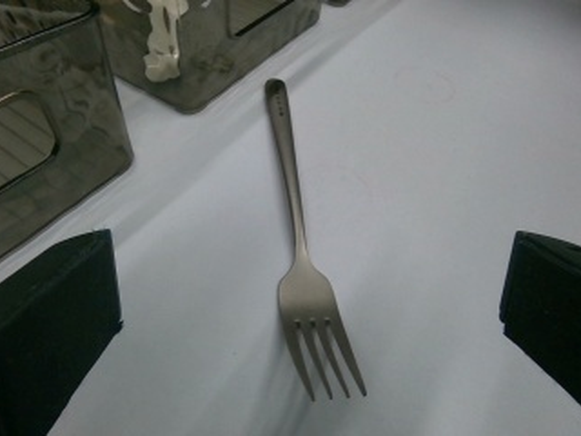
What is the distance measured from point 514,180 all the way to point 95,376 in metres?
0.221

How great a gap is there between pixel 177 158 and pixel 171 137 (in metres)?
0.017

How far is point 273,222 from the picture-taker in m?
0.183

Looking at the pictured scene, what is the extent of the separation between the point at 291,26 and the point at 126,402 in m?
0.241

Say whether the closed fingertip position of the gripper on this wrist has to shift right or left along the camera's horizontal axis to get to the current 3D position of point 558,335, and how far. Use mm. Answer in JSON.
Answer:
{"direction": "right", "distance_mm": 46}

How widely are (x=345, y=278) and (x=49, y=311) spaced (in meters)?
0.123

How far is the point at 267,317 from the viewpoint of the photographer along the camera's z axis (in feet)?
0.511

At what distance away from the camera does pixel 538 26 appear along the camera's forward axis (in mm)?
330

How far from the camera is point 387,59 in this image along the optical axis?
27.8cm

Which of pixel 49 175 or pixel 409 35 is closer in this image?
pixel 49 175

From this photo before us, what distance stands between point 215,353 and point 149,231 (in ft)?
0.206

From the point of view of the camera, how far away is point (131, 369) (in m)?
0.138

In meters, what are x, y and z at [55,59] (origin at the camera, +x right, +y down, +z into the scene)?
(-0.081, -0.055, 0.132)

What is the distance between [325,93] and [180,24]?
10.0cm

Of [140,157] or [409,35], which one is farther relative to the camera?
[409,35]

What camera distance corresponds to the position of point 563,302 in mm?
75

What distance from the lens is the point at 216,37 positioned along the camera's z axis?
0.671ft

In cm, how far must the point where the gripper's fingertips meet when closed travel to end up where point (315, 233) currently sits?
6.9

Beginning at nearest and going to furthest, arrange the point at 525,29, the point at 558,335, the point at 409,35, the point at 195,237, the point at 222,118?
the point at 558,335, the point at 195,237, the point at 222,118, the point at 409,35, the point at 525,29

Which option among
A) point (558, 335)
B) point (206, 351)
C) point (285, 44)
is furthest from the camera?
point (285, 44)

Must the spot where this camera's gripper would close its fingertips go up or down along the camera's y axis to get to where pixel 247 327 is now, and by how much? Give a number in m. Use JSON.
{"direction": "down", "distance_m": 0.035}

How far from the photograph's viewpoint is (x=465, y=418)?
0.141 meters

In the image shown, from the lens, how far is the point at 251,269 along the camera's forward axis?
6.59 inches

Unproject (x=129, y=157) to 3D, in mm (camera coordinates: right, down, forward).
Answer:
(-79, -30, 191)

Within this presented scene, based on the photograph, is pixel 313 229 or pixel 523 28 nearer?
pixel 313 229

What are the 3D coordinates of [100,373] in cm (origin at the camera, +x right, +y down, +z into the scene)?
(-6.7, 5.5, 13.6)

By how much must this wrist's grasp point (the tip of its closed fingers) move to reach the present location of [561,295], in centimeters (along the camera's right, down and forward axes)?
(4.6, 0.7, -3.9)
